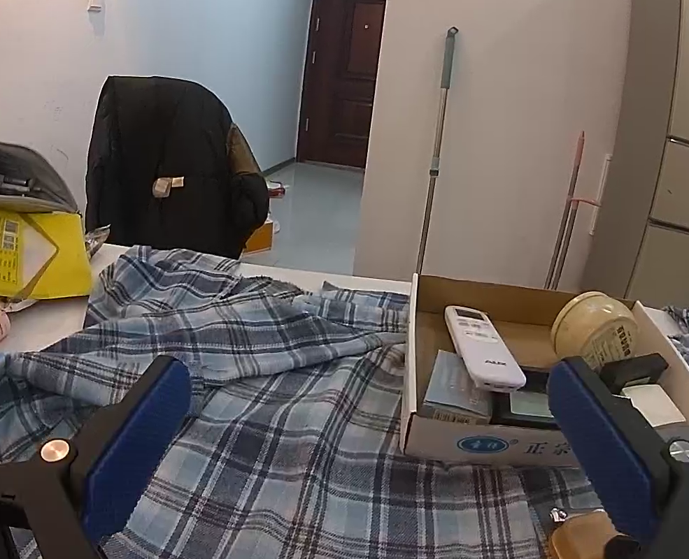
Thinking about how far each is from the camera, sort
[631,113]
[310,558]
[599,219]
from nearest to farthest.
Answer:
[310,558] < [631,113] < [599,219]

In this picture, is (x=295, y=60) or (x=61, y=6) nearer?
(x=61, y=6)

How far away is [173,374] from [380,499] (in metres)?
0.17

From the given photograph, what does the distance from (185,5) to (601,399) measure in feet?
8.72

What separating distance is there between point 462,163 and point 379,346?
4.377ft

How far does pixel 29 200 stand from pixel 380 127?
134.7cm

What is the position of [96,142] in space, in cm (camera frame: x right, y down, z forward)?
(-82.3, -42.6, 119.3)

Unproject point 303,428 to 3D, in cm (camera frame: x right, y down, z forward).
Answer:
(-2.6, 9.2, 25.4)

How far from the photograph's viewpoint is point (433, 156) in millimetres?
1540

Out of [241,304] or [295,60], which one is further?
[295,60]

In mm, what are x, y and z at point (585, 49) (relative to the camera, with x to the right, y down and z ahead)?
(886, -828, 1232)

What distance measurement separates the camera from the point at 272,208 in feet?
9.88

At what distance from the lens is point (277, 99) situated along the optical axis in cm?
361.6

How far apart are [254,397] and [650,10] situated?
5.085ft

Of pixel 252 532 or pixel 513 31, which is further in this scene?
pixel 513 31

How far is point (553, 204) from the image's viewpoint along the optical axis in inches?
58.74

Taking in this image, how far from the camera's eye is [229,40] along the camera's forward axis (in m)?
2.57

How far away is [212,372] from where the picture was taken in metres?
0.30

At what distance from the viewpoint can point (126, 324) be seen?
31.4cm

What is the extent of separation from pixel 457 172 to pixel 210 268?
129.4cm

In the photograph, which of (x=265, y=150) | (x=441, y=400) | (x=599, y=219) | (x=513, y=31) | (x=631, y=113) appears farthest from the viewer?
(x=265, y=150)

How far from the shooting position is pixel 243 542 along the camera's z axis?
18.3 centimetres

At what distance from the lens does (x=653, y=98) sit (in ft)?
3.21
